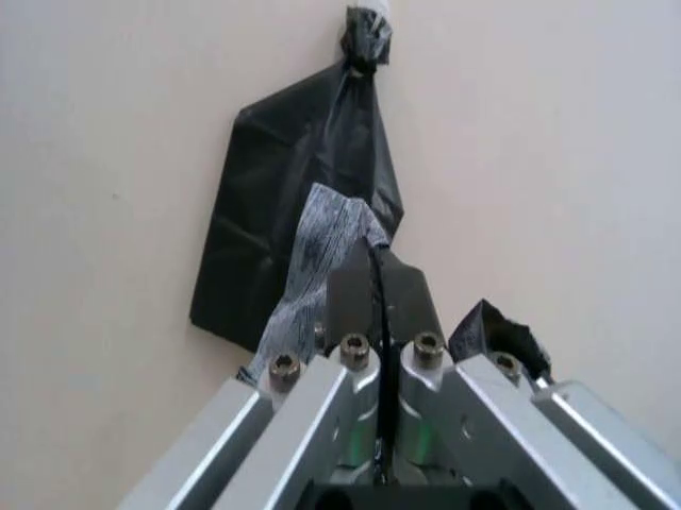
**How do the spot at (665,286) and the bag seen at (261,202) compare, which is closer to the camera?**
The bag seen at (261,202)

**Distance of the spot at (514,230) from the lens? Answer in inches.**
About 27.4in

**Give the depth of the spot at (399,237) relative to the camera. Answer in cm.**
About 61.6cm

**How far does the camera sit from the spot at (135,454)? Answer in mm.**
About 531mm

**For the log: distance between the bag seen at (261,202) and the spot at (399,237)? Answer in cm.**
About 25.3cm

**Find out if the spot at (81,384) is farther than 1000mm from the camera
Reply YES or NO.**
NO

